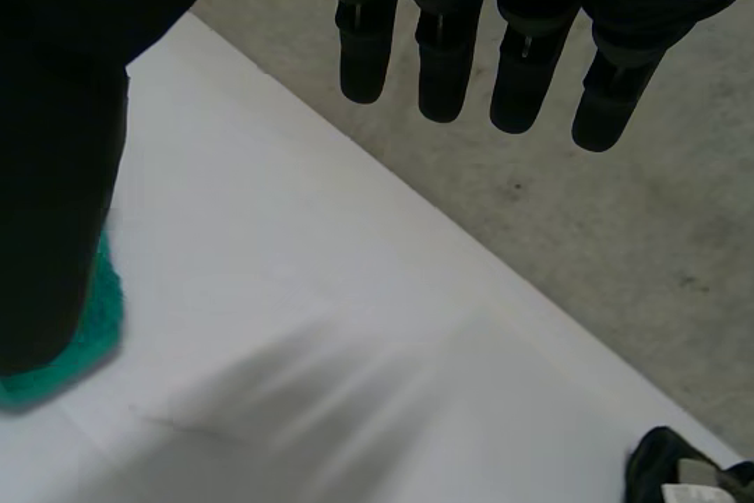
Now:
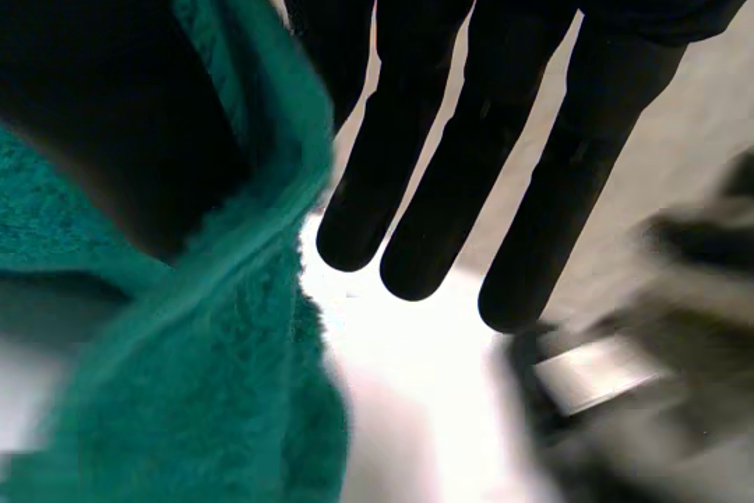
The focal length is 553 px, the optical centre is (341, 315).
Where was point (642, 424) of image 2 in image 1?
out of view
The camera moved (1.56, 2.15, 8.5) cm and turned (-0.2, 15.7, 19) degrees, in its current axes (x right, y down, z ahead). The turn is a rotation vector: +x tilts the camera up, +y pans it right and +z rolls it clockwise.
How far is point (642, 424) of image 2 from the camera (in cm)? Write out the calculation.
Same point in image 1: out of view, so can't triangulate
Depth by eye ≈ 20.5 cm
